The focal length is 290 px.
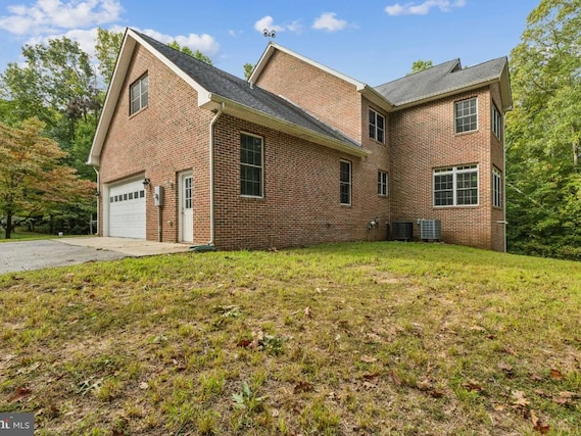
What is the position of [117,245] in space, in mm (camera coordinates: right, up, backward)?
(-4679, -744, -7882)

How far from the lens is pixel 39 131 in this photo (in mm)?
14958

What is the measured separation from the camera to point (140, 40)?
30.1 feet

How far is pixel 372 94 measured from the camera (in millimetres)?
11356

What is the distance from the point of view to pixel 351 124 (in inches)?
456

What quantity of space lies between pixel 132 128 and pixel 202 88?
5.01 metres

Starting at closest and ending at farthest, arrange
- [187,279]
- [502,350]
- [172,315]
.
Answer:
[502,350], [172,315], [187,279]

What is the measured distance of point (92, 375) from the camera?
6.33 feet

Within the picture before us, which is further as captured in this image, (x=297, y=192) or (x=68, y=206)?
(x=68, y=206)

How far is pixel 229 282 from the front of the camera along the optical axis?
4.14m

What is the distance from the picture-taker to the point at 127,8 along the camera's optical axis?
10143 mm

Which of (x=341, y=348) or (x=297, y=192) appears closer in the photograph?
(x=341, y=348)

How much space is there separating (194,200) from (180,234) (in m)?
1.40

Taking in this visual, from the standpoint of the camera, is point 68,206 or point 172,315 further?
point 68,206

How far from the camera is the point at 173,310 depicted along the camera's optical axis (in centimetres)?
298

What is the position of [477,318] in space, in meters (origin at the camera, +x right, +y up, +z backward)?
(1.95, -1.04, -3.04)

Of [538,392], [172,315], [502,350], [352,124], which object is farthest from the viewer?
[352,124]

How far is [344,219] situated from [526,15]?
1519cm

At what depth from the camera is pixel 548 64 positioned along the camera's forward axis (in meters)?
15.2

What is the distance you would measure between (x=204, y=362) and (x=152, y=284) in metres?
2.21

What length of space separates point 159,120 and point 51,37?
23.3 meters

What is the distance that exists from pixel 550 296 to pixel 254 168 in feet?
21.2

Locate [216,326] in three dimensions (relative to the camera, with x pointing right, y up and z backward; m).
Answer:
(-0.68, -1.00, -2.69)
